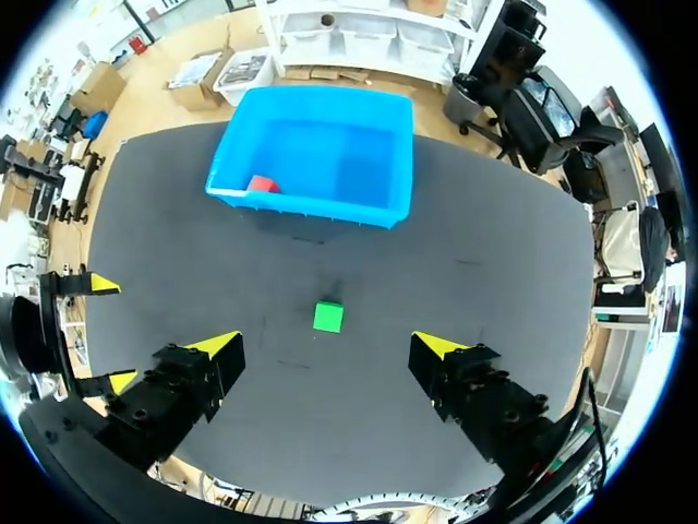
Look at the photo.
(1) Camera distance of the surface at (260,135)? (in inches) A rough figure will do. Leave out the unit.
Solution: 12
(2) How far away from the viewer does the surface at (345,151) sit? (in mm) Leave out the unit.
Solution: 294
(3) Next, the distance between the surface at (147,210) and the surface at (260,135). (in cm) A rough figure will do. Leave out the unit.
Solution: 24
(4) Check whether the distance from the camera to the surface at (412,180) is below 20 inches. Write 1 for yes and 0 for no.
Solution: 1
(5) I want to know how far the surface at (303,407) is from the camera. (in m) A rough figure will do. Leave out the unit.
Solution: 0.26
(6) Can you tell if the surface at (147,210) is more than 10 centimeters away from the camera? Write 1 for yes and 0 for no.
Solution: 1
